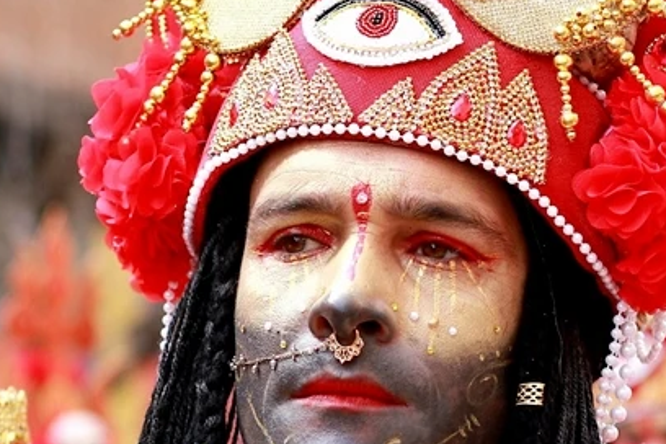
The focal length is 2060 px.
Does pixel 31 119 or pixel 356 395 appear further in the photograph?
pixel 31 119

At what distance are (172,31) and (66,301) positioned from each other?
24.0ft

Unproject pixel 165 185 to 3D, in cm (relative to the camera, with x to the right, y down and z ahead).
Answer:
(-25, -5, 308)

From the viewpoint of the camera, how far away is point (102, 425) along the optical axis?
33.9 ft

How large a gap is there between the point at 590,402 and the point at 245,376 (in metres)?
0.49

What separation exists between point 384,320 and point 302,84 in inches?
14.7

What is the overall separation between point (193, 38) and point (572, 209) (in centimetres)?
62

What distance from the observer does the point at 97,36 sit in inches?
620

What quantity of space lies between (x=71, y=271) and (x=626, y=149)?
800 cm

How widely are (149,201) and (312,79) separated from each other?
355 mm

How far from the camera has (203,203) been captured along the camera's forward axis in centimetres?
308

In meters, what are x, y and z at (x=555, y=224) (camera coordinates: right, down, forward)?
(0.31, 0.00, 2.89)

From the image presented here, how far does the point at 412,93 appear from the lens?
2855 mm

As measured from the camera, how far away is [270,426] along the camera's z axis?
2.82 meters

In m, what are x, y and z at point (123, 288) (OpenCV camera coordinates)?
(-1.54, 0.48, 15.12)

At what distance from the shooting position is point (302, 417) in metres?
2.77

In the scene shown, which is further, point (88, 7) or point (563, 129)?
point (88, 7)

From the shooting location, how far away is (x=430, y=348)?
2779 millimetres

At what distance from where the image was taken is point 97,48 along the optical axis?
15744mm

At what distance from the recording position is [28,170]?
15.0m
